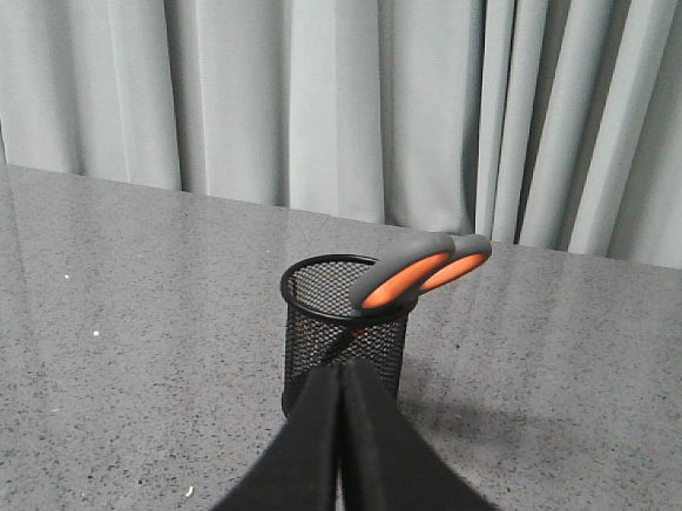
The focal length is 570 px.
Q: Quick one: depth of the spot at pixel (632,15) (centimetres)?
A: 61.9 cm
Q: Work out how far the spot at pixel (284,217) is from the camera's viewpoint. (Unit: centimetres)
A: 73.3 cm
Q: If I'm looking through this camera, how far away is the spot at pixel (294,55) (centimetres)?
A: 69.6 cm
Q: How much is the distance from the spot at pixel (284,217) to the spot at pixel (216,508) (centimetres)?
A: 67.2 cm
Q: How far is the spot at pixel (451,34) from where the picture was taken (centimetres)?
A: 66.8 cm
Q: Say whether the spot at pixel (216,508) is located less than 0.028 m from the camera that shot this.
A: No
